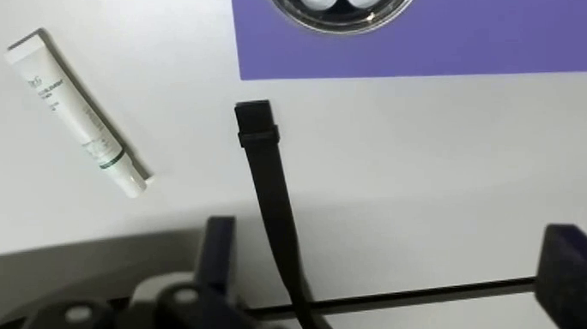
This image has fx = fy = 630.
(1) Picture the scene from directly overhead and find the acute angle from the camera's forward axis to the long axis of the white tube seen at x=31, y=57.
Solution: 37 deg.
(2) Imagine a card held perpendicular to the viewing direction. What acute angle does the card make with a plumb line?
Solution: 55 deg.
